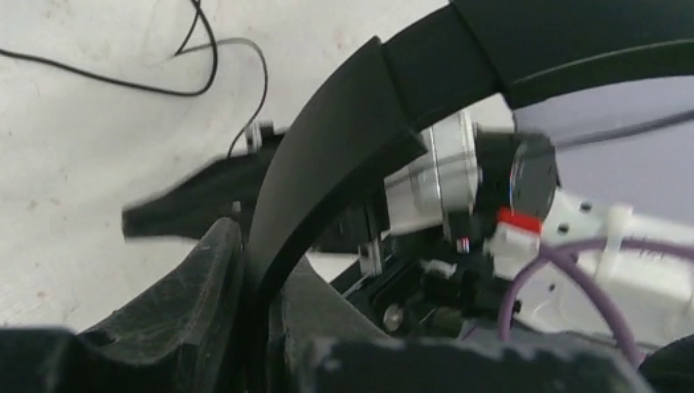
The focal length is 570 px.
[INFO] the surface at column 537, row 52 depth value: 7 centimetres
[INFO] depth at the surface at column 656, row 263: 37 centimetres
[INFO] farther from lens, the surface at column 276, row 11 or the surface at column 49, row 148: The surface at column 276, row 11
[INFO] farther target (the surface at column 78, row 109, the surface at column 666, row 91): The surface at column 666, row 91
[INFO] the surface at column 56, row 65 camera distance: 41 centimetres
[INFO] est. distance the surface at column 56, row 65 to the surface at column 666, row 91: 69 centimetres
